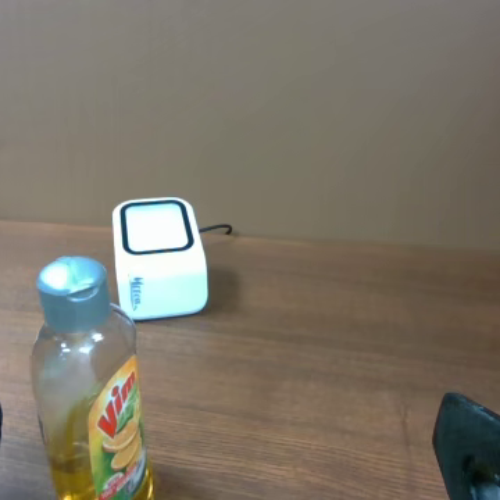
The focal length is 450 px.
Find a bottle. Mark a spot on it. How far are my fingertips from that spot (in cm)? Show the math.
Where the fingertips would meet: at (216, 414), depth ~ 9.5 cm
Bottle: at (85, 367), depth ~ 20.7 cm
Ahead = object depth - fingertip depth = 20.7 - 9.5 = 11.2 cm
Right of the fingertips ~ -6.1 cm
Down from the fingertips ~ 2.0 cm
Straight-line distance = sqrt(ahead**2 + right**2 + down**2) = sqrt(11.2**2 + (-6.1)**2 + 2.0**2) = 12.9 cm
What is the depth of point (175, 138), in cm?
60.2
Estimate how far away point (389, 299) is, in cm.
48.5
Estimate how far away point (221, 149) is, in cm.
59.6
